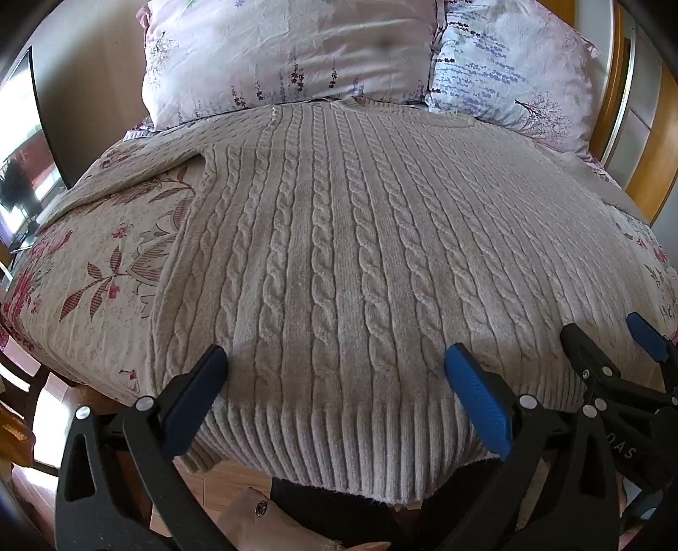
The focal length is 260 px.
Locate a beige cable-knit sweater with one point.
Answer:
[339,237]

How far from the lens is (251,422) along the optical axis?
91 mm

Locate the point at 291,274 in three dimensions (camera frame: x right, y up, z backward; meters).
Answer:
(-0.024, 0.001, -0.135)

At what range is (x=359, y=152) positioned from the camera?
0.226 metres

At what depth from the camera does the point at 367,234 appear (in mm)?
153

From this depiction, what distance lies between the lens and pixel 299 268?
0.457ft

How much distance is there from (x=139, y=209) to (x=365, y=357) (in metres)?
0.249

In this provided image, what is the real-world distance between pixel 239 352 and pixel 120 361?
0.085m

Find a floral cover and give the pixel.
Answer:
[102,263]

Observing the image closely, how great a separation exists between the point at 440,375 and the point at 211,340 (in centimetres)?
10.6

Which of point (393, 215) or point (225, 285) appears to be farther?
point (393, 215)

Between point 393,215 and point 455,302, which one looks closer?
point 455,302

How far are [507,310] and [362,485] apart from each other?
0.112 m

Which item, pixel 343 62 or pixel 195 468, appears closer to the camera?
pixel 195 468

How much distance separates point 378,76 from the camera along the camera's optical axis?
0.323 meters

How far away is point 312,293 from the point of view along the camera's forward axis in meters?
0.129

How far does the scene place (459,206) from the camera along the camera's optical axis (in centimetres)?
17.4

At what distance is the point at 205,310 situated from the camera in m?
0.123

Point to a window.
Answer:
[21,178]

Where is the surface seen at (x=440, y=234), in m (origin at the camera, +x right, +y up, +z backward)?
(0.065, 0.026, -0.154)
